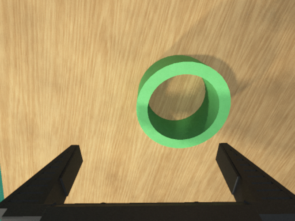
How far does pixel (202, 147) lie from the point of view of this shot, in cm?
Approx. 26.8 centimeters
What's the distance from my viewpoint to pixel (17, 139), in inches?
Approx. 10.2 inches
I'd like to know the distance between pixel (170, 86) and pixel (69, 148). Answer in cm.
Approx. 15.2 centimeters
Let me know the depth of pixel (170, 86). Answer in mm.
Approx. 228 millimeters
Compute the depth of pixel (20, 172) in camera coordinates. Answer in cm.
Approx. 28.4 centimeters
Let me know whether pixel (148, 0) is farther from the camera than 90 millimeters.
Yes
